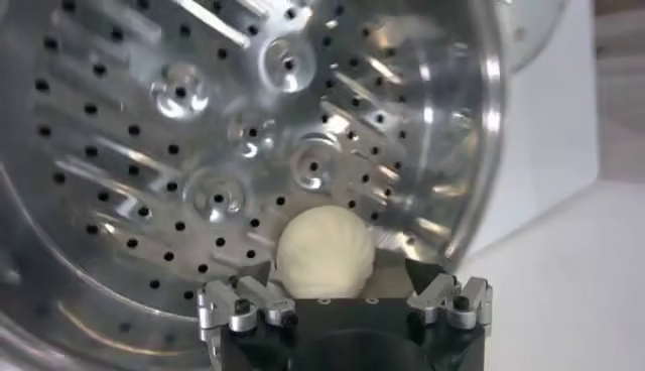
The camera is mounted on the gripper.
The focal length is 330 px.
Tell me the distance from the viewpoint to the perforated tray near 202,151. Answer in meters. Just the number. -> 0.220
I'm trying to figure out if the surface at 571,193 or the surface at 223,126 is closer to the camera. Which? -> surface at 223,126
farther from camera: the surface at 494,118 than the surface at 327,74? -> no
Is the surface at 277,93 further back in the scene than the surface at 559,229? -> no
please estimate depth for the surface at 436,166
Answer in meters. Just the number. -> 0.253
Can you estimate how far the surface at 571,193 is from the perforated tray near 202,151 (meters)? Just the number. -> 0.622
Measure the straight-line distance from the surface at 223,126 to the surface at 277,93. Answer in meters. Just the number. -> 0.043
